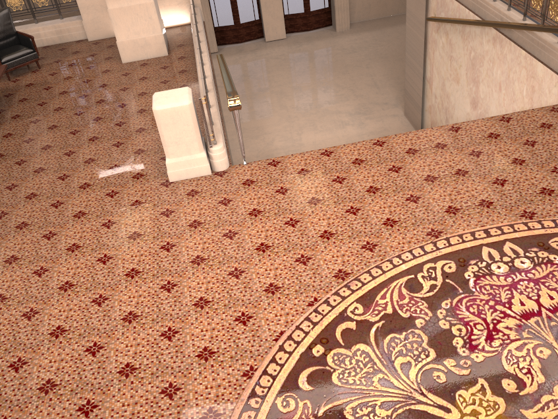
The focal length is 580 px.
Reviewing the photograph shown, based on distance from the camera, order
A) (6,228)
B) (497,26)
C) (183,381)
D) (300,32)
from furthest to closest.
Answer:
(300,32)
(497,26)
(6,228)
(183,381)

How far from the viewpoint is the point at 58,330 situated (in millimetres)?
4488

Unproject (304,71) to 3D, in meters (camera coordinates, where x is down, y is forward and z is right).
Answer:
(-3.59, 15.63, 0.68)

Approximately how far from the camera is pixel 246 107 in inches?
562

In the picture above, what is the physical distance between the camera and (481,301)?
4.20 m

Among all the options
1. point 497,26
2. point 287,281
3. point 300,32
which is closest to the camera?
point 287,281

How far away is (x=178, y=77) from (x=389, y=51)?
30.1 feet

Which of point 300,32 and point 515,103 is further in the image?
point 300,32

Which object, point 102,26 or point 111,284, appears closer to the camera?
point 111,284

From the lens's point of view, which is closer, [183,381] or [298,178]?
[183,381]

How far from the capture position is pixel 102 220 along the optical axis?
18.6ft

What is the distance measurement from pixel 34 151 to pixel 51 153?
0.26 metres

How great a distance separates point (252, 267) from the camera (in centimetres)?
482

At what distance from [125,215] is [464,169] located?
10.8 feet

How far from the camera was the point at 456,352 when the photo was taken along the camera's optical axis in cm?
385

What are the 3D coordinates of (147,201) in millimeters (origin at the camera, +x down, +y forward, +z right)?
(-74, 5850, -1315)

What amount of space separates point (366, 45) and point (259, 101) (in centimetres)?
404

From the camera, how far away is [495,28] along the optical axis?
27.6 feet

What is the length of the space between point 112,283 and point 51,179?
214 cm

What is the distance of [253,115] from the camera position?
13.9 meters

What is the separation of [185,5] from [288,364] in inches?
305

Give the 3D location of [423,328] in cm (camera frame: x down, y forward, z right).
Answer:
(84, 406, 103)

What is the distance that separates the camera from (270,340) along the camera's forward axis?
4139 millimetres
